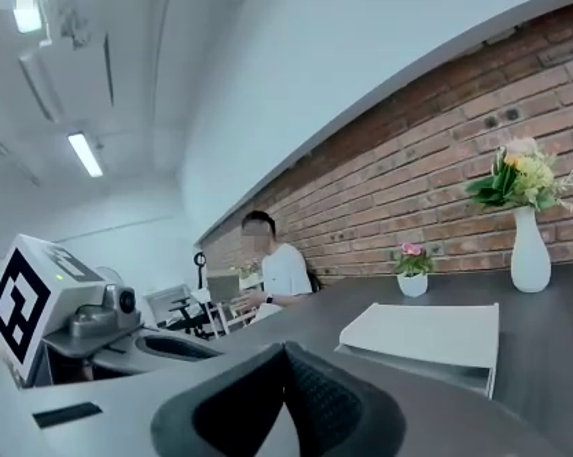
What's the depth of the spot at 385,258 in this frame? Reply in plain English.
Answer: The spot at 385,258 appears at a camera distance of 0.832 meters.
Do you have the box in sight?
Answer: yes
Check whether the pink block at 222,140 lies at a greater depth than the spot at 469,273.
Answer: I don't see the pink block anywhere in the frame.
